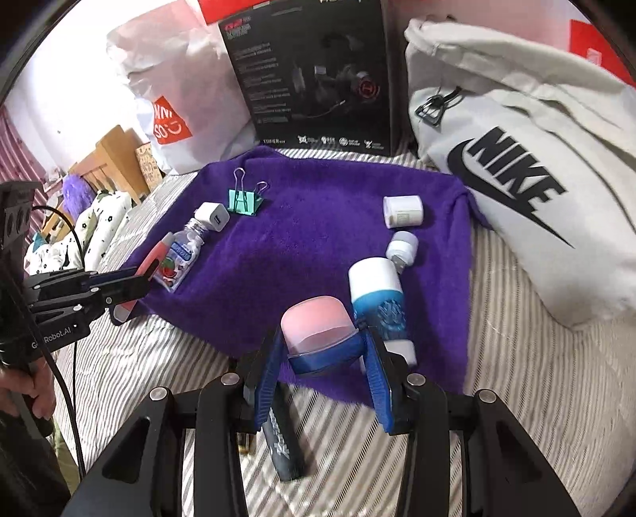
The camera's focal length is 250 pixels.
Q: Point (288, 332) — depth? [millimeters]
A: Maybe 114 mm.
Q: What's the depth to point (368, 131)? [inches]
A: 10.8 in, roughly.
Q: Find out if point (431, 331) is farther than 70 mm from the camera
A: yes
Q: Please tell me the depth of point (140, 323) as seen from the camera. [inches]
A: Estimated at 8.8 in.
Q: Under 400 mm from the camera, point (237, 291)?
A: yes
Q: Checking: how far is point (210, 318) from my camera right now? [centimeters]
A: Approximately 20.4 cm.
